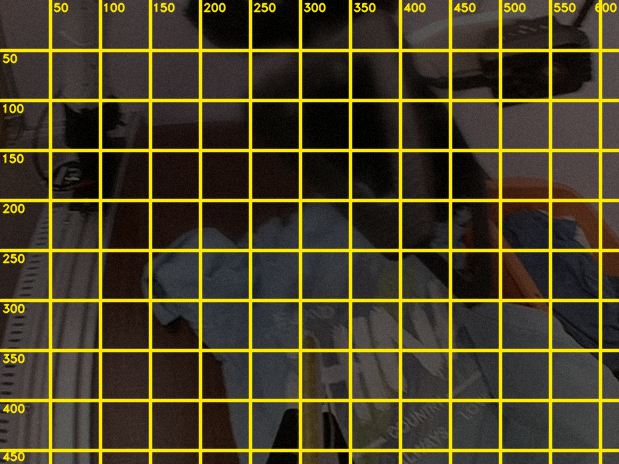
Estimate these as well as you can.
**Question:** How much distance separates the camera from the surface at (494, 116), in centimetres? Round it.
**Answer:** around 69 cm

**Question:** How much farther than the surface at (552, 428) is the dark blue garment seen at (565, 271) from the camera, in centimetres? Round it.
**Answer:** around 14 cm

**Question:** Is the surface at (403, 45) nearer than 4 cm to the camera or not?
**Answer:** no

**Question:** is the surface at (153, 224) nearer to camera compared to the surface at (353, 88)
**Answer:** no

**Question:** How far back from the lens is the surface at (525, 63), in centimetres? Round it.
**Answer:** around 13 cm

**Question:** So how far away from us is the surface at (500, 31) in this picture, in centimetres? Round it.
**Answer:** around 13 cm

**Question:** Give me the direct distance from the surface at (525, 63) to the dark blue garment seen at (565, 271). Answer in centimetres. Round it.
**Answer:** around 39 cm

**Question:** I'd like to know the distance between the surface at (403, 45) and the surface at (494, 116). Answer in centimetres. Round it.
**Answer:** around 72 cm

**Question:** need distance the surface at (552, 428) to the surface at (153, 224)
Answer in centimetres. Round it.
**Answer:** around 54 cm

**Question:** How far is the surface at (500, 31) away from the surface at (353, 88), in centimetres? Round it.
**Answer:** around 8 cm

